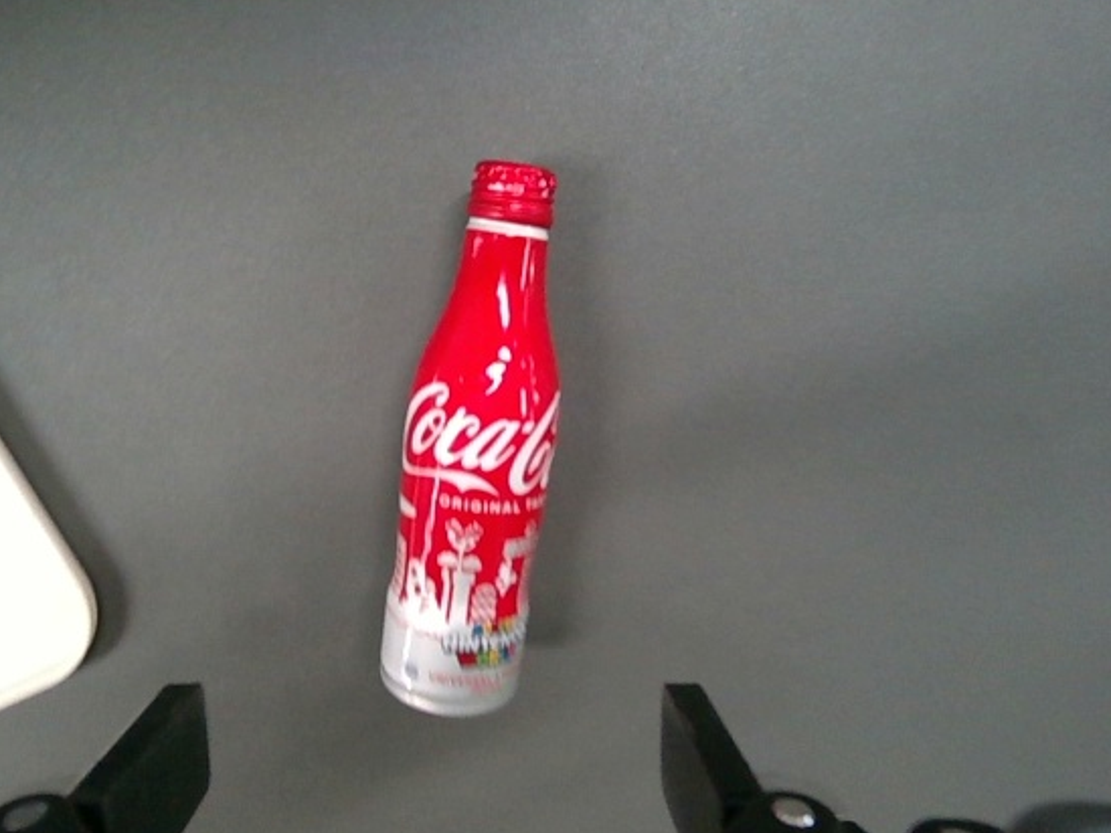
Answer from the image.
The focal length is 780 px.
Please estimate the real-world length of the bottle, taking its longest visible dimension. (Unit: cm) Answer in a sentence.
That's around 18.4 centimetres.

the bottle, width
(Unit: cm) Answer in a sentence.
My estimate is 4.9 centimetres.

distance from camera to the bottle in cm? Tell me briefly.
Close to 24.4 centimetres.

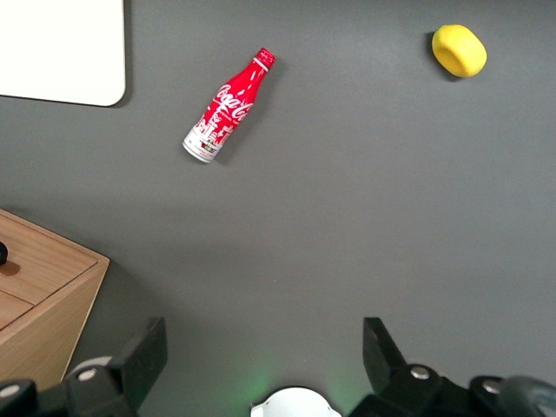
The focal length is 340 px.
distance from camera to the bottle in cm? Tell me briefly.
Close to 47.7 centimetres.

